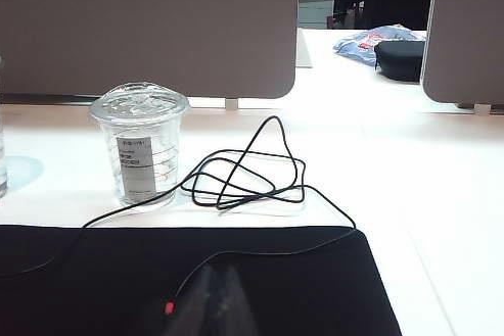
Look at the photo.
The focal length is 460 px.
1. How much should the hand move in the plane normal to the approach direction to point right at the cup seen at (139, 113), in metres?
Move the gripper 0.115 metres to the left and 0.153 metres down.
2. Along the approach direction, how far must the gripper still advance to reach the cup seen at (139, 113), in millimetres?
Estimated 305 millimetres.
